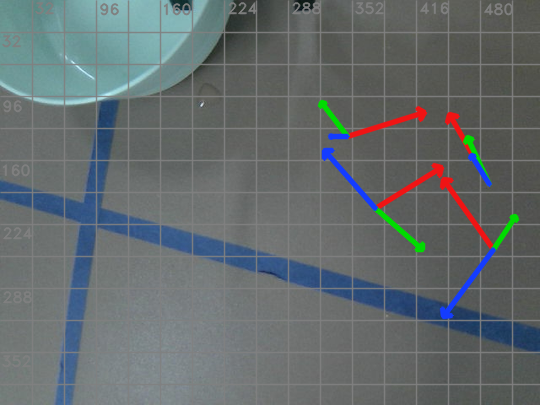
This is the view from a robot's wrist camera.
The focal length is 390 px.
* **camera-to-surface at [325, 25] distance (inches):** 7
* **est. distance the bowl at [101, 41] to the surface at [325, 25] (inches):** 4
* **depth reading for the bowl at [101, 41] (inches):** 7
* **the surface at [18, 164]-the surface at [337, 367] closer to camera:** surface at [337, 367]
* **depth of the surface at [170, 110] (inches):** 7
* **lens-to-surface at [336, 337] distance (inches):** 7
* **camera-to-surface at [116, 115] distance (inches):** 7
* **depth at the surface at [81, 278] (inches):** 8
